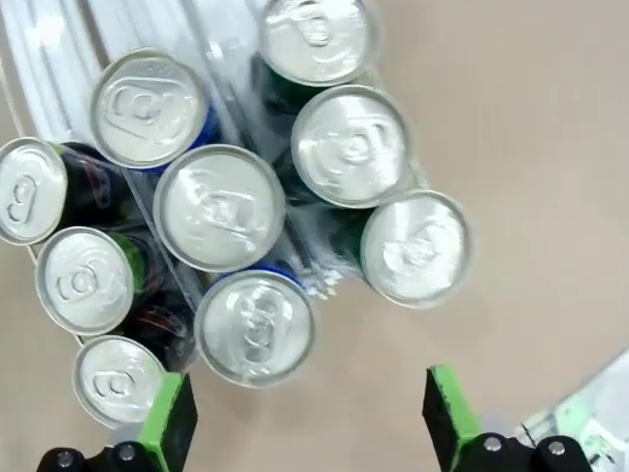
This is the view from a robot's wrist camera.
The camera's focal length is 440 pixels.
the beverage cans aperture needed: 54mm.
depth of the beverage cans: 173mm.
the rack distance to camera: 269mm.
